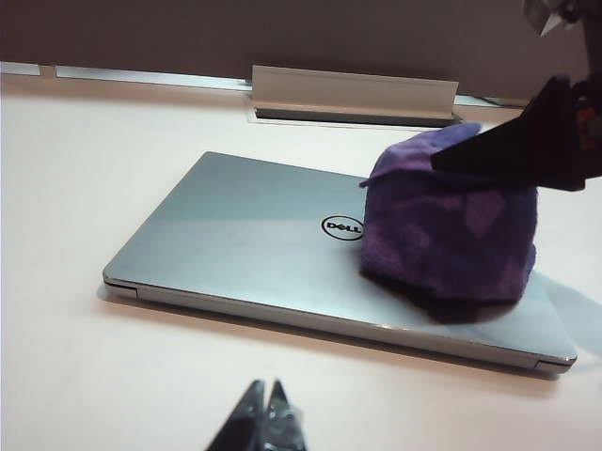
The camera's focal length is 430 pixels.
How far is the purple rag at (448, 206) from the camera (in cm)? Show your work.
Physical size ≈ 12.7 cm
Edges: (448, 127), (448, 298)
Size in the image = 298 - 127 = 171 px
Distance from the camera = focal length · physical size / size in the image = 430 · 12.7 / 171 = 31.9 cm
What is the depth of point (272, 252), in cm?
33.3
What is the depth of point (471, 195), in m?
0.290
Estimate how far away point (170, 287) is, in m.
0.286
